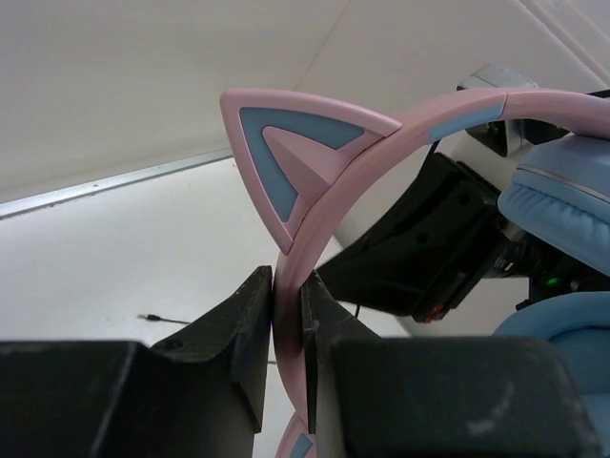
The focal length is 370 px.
Q: Give me the direct distance from pixel [456, 412] to pixel [571, 288]. (in centimetres) Number only.
A: 30.2
Q: Kindly provide the distance between pixel [540, 109] and pixel [319, 161]. (in centimetres) Number only.
A: 7.0
Q: Camera distance of pixel [456, 412] (centimetres)? Number only.
A: 3.0
Q: What distance separates pixel [119, 130] from the camera (centimetres)? Number only.
A: 60.2
Q: What is the range offset of pixel [78, 23] behind pixel [571, 288] (centimetres)? Number only.
A: 14.2
Q: Please determine how far apart pixel [78, 23] and pixel [119, 130] are. (in centimetres) Number only.
A: 20.7
